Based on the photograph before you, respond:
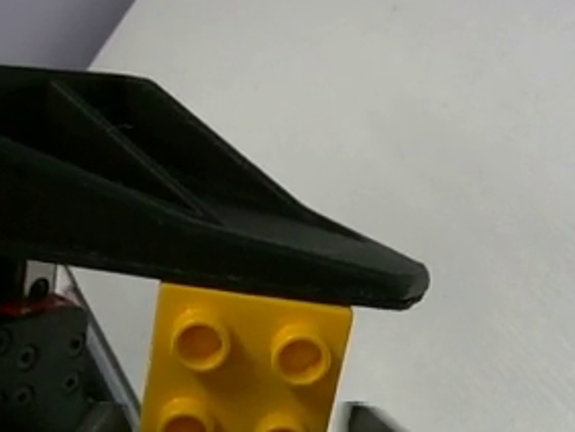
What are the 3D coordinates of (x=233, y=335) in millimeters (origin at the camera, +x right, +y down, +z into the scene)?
(-9, 19, 129)

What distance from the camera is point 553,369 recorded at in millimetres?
369

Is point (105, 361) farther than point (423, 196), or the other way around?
point (105, 361)

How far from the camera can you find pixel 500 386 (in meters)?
0.381

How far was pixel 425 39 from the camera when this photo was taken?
468mm

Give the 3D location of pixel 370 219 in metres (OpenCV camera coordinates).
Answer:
(0.045, 0.003, 0.453)

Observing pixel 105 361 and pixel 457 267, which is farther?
pixel 105 361

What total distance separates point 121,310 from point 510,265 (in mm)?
276

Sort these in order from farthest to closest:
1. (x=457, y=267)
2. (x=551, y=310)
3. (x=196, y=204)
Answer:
(x=457, y=267) → (x=551, y=310) → (x=196, y=204)

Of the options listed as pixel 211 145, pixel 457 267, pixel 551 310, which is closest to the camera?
pixel 211 145

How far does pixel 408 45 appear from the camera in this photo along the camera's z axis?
0.473 meters

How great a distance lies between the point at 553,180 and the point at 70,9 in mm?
444

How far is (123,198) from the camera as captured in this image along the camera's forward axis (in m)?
0.123

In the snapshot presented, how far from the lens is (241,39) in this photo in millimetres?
559

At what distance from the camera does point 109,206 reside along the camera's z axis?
0.401 feet

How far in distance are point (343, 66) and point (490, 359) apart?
20.2 centimetres

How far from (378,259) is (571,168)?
0.288m

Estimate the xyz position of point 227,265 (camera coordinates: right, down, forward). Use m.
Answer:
(-0.009, 0.008, 0.125)

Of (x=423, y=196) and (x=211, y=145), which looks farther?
(x=423, y=196)

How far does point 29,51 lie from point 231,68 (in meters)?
0.221

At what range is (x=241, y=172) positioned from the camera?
0.156m

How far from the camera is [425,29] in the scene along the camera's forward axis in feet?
1.542

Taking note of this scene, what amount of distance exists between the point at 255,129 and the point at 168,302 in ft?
1.329
